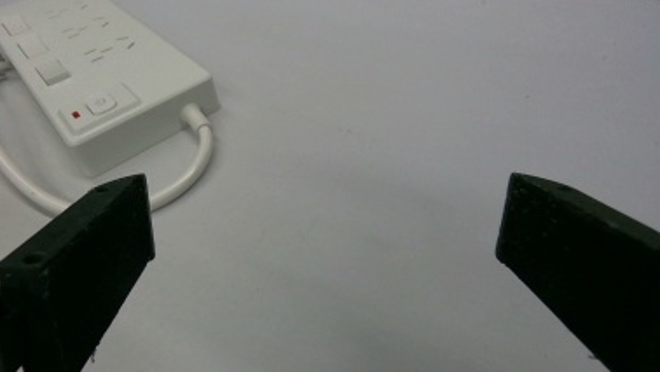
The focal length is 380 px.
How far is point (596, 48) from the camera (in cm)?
26.1
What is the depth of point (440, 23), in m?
0.297
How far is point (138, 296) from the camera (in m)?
0.154
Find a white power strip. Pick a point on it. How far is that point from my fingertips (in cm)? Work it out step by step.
Where the fingertips would meet: at (319, 184), depth ≈ 11.2 cm
White power strip: at (114, 82), depth ≈ 22.0 cm
Forward = object depth − fingertip depth = 22.0 − 11.2 = 10.8 cm
Right of the fingertips ≈ -11.1 cm
Down from the fingertips ≈ -5.3 cm
Distance = √(forward² + right² + down²) = √(10.8² + (-11.1)² + (-5.3)²) = 16.4 cm
